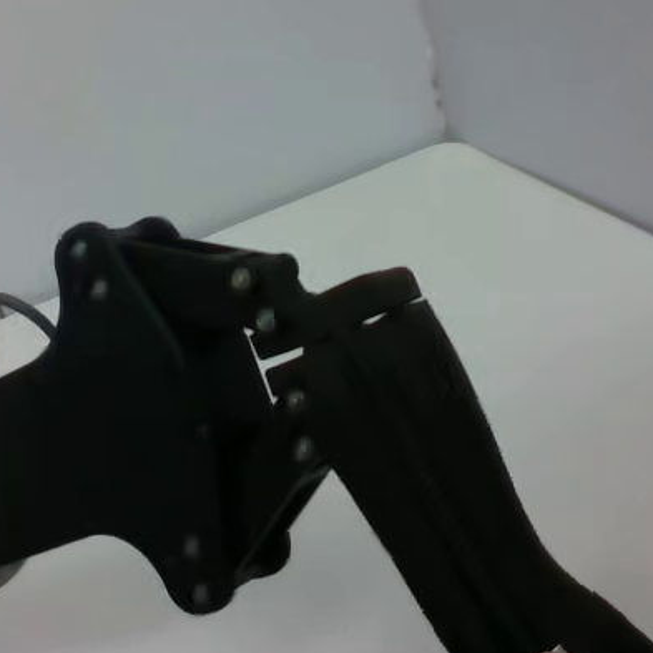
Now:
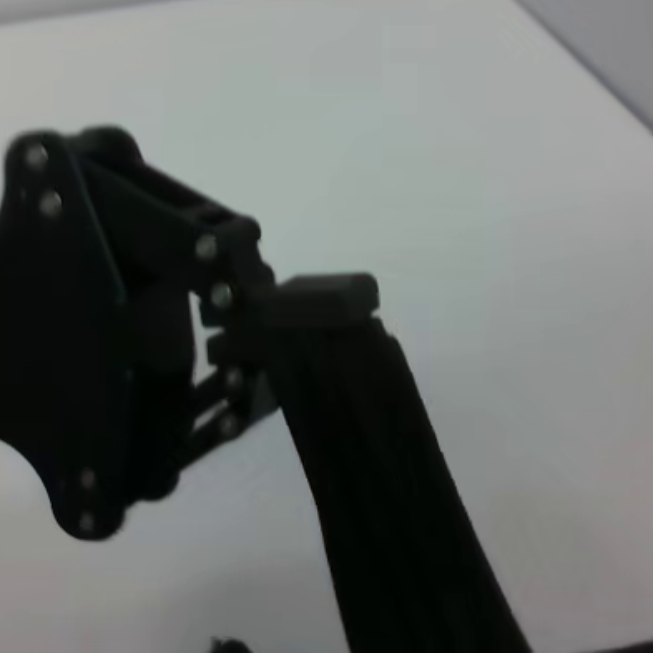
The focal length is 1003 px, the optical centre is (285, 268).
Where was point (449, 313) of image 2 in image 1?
[524, 436]
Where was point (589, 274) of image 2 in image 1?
[648, 368]
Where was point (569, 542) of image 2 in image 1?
out of view
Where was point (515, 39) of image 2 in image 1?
[514, 191]
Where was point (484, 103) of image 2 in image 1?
[502, 250]
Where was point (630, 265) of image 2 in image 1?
out of view
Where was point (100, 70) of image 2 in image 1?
hidden
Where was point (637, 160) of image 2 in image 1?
out of view
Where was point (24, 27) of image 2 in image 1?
hidden
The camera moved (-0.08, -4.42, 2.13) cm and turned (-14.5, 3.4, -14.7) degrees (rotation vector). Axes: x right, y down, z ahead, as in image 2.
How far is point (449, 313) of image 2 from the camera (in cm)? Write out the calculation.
In image 1: (524, 436)
Lens distortion: small
With the camera's turn undone = (524, 436) rotated by (14.5, -3.4, 14.7) degrees = (442, 229)
Parallax in y = 229 − 313 = -84 px
Pixels from centre = 229 − 268 = -39 px
Depth = (focal length × move down − pixels from centre × move ahead) / parallax = (1003 × (-4.42) − (-39) × 2.13) / (-84) = (-4433.26 − (-83.07)) / (-84) = -4350.19 / (-84) = 51.8 cm
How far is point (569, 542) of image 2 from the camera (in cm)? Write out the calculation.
In image 1: out of view, so can't triangulate
Depth ≈ 41.2 cm
